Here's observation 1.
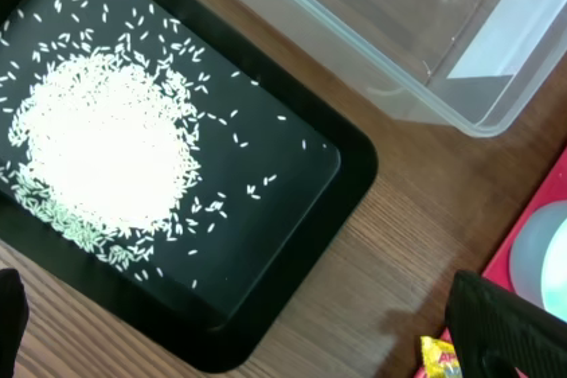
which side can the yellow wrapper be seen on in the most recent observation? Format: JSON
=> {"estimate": "right"}
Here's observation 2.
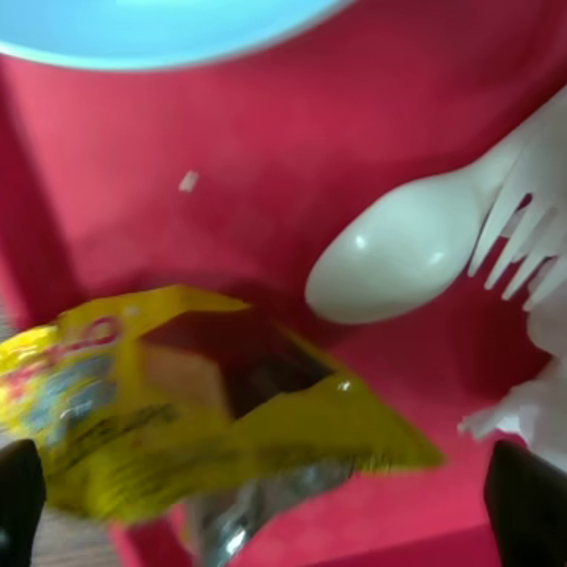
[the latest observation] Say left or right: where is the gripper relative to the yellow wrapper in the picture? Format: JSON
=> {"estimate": "right"}
